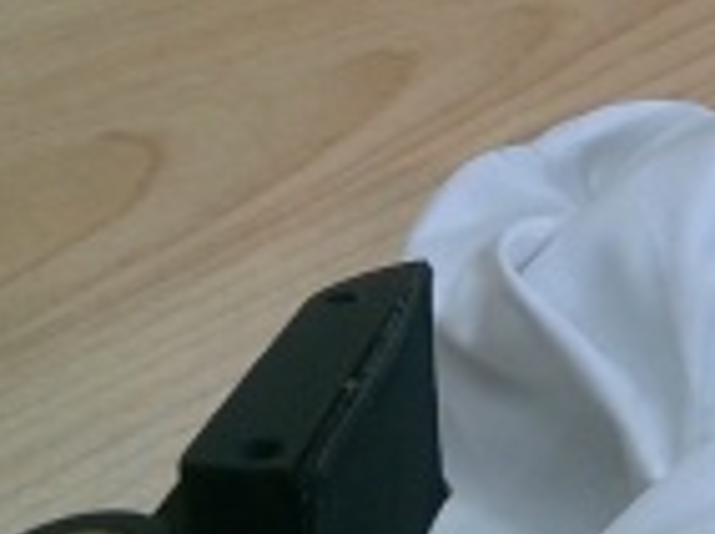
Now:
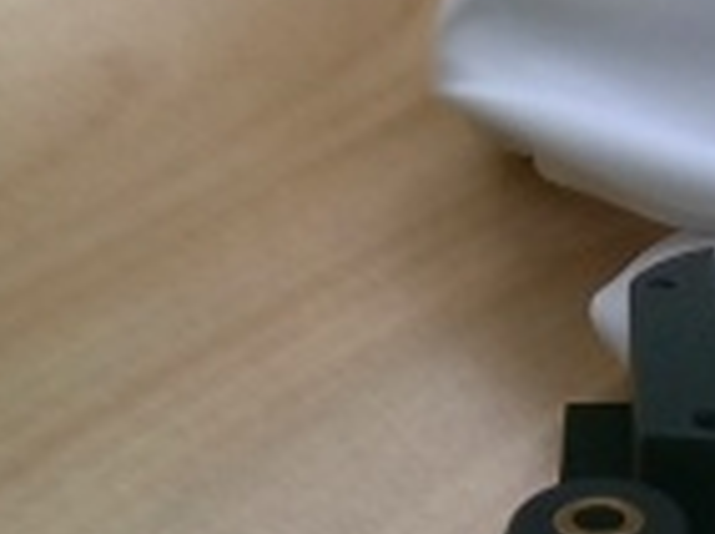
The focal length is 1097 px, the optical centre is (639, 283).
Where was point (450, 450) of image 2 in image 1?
out of view
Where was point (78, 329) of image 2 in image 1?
out of view
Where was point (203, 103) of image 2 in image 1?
out of view
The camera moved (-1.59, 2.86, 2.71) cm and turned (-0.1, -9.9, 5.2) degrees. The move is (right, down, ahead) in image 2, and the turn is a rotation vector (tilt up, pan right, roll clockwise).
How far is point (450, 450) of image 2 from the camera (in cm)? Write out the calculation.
Same point in image 1: out of view, so can't triangulate
Estimated depth: about 12.1 cm
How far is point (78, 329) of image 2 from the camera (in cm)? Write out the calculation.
Same point in image 1: out of view, so can't triangulate
Estimated depth: about 11.8 cm
